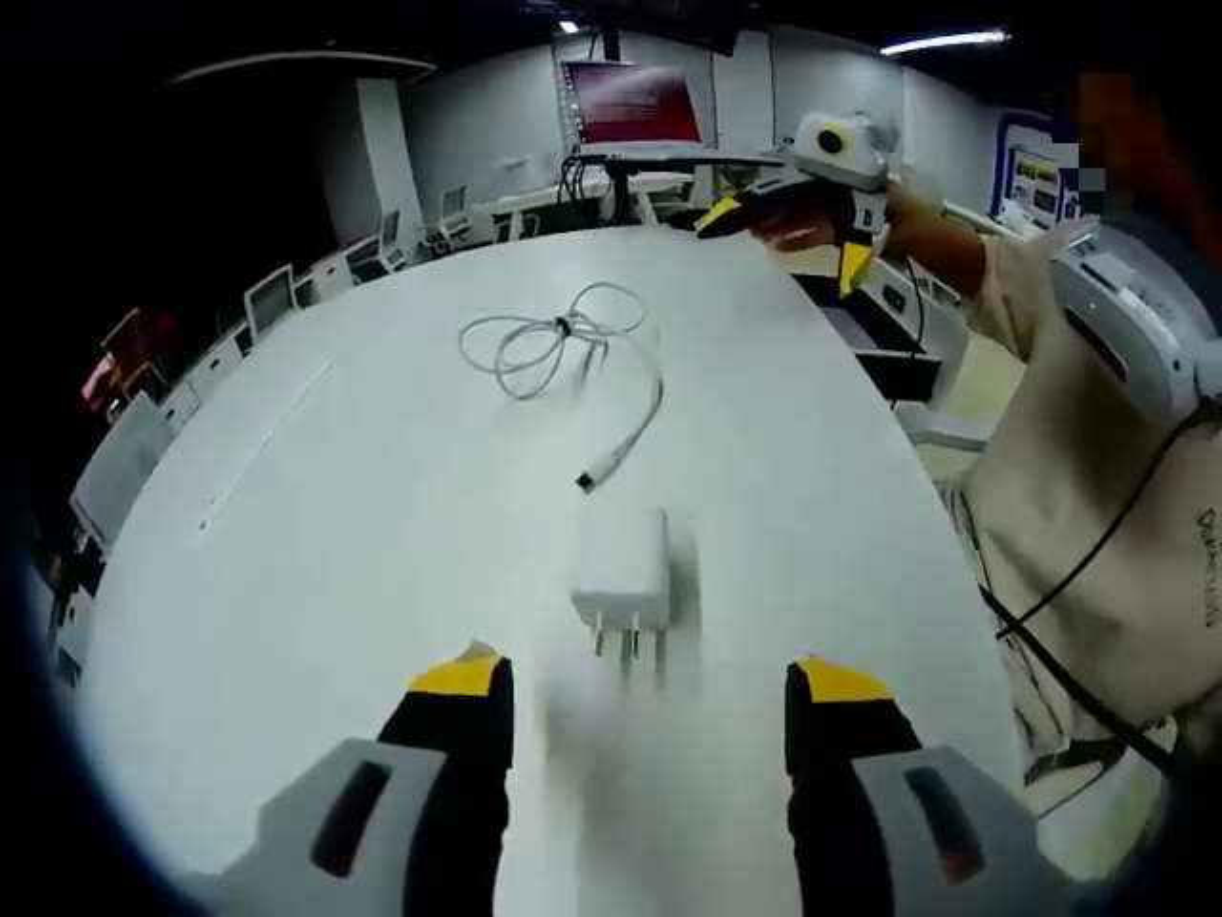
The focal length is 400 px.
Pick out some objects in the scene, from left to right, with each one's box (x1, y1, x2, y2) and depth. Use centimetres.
1. office chair: [378, 210, 409, 273]; 246.5 cm
2. office chair: [437, 185, 472, 248]; 316.9 cm
3. white power adapter: [571, 501, 670, 655]; 13.4 cm

